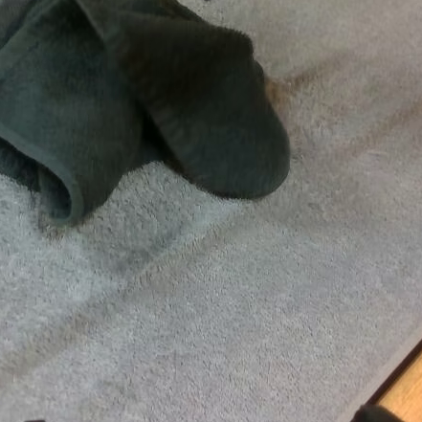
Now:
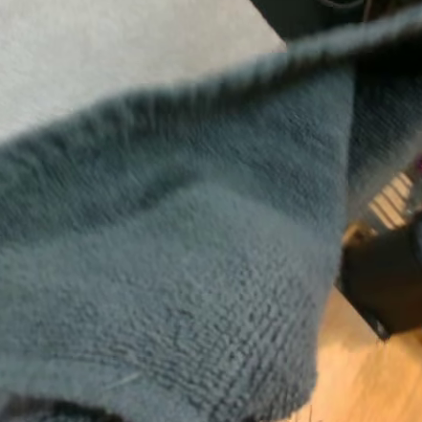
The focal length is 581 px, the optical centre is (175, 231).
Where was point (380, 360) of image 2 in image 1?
out of view
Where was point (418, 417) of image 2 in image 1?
out of view
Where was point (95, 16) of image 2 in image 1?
out of view
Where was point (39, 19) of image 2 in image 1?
out of view
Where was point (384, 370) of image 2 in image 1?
out of view
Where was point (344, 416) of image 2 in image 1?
out of view
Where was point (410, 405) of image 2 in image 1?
out of view
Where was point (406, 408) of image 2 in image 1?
out of view
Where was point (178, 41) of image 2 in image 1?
out of view
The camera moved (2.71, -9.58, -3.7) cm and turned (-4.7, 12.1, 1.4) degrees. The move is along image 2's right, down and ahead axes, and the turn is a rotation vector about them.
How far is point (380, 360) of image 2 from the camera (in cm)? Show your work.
Same point in image 1: out of view, so can't triangulate
Estimated depth: about 52.6 cm
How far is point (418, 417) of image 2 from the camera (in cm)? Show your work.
Same point in image 1: out of view, so can't triangulate
Estimated depth: about 52.1 cm
